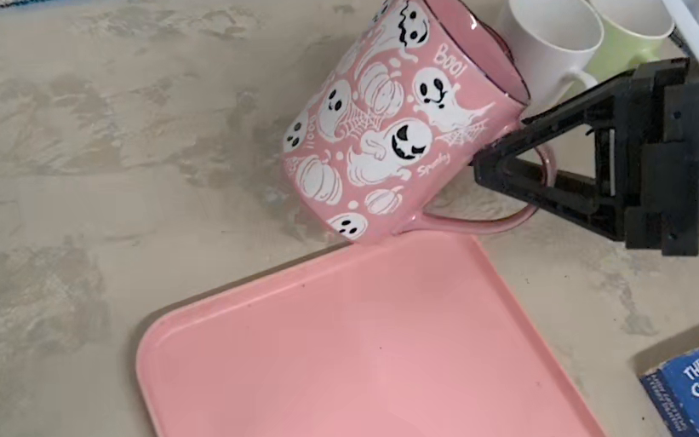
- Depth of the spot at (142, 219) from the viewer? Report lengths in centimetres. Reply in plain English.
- Somewhere near 41.0 centimeters.
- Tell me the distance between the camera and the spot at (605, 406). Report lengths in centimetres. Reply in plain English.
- 41.2 centimeters.
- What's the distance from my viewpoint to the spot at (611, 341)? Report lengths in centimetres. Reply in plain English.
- Roughly 44.5 centimeters from the viewpoint.
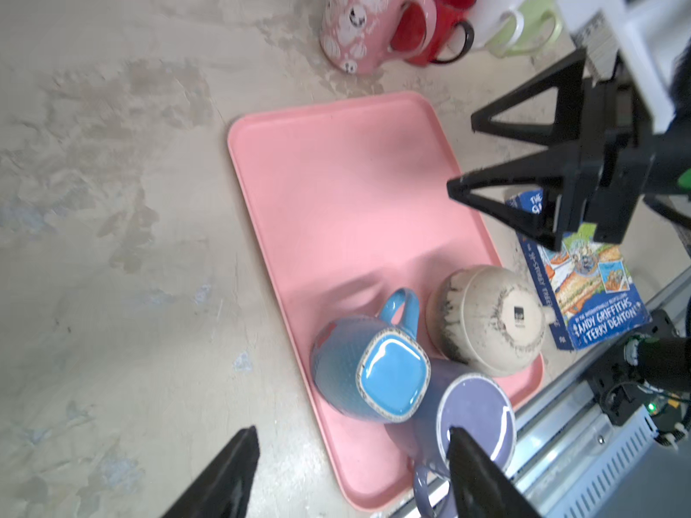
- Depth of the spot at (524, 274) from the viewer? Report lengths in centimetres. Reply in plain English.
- Somewhere near 38.2 centimeters.
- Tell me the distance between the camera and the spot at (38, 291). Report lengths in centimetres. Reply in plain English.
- 24.0 centimeters.
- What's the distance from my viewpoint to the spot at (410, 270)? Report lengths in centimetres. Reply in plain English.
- Roughly 33.3 centimeters from the viewpoint.
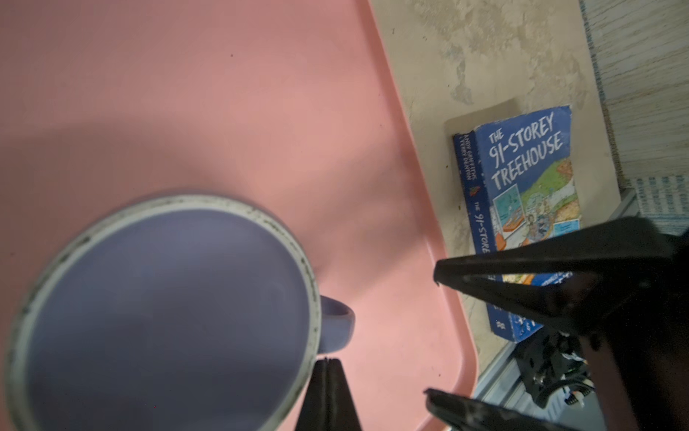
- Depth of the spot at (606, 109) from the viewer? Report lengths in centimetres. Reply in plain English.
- Somewhere near 43.7 centimeters.
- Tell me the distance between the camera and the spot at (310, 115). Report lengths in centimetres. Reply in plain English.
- 17.4 centimeters.
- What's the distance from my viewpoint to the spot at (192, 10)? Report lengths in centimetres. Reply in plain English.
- Roughly 13.8 centimeters from the viewpoint.
